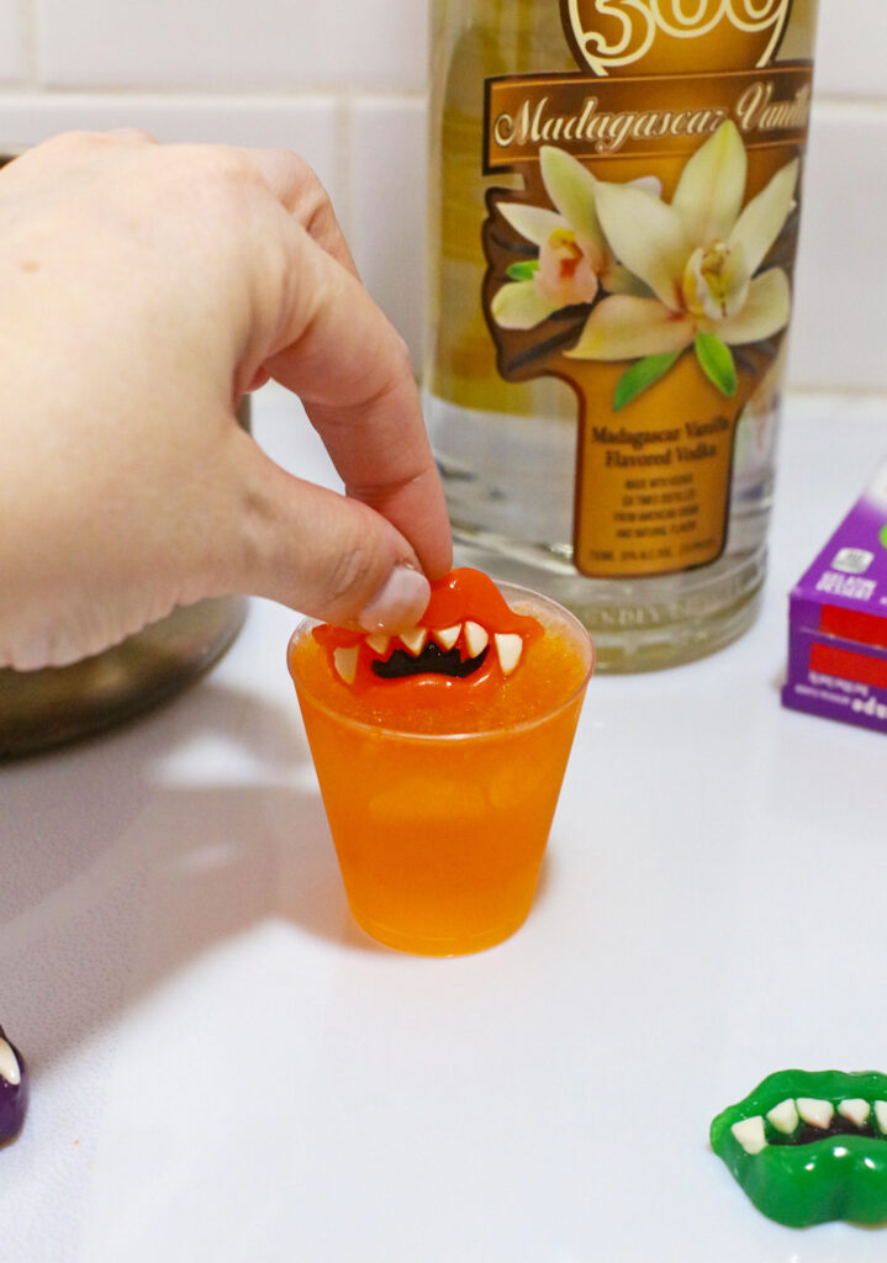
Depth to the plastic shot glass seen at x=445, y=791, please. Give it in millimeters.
285 millimeters.

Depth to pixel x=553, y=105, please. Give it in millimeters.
328 millimeters.

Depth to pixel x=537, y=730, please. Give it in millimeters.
284 millimeters.

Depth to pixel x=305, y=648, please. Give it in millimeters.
304 millimeters.

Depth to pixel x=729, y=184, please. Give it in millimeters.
338 millimeters.

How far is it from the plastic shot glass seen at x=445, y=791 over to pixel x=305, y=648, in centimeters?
3.5 centimeters.

